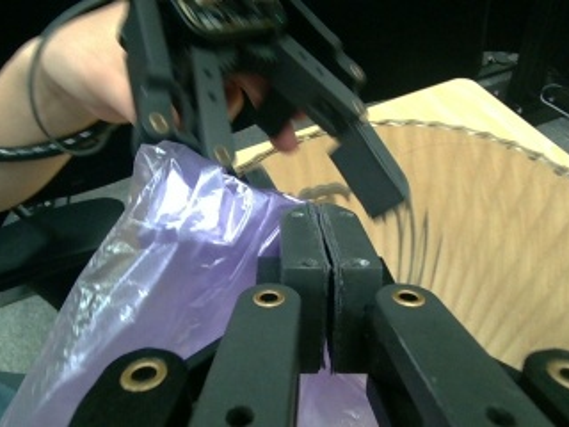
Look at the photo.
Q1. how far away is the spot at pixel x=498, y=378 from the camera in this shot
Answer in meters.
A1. 0.051m

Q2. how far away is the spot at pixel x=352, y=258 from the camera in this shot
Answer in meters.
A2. 0.079m

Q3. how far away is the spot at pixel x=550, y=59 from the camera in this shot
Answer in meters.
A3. 1.412m

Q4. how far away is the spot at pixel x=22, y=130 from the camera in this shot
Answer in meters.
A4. 0.254m

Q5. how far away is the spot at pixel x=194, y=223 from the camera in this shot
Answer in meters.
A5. 0.100m

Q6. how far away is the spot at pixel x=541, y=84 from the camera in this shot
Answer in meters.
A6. 1.486m

